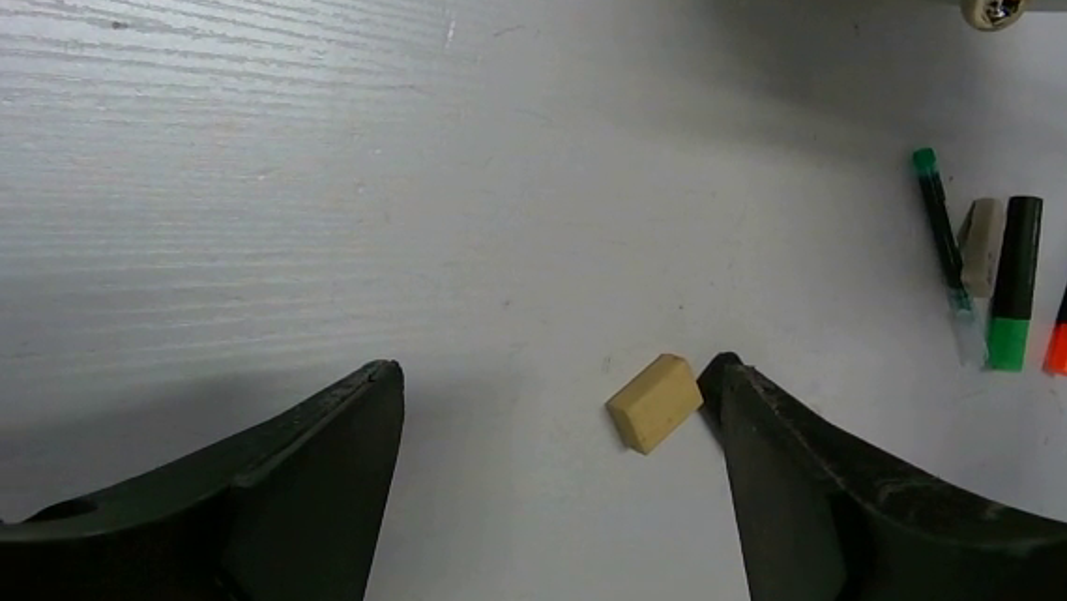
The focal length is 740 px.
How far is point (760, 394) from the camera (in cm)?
12.2
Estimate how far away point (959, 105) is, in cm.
38.2
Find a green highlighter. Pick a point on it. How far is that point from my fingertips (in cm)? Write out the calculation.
Where the fingertips would meet: pixel (558, 380), depth ≈ 14.9 cm
Green highlighter: pixel (1021, 234), depth ≈ 42.9 cm
Forward = object depth - fingertip depth = 42.9 - 14.9 = 28.0 cm
Right of the fingertips ≈ 26.2 cm
Down from the fingertips ≈ -5.3 cm
Distance = sqrt(forward^2 + right^2 + down^2) = sqrt(28.0^2 + 26.2^2 + (-5.3)^2) = 38.7 cm
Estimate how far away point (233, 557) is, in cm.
8.0
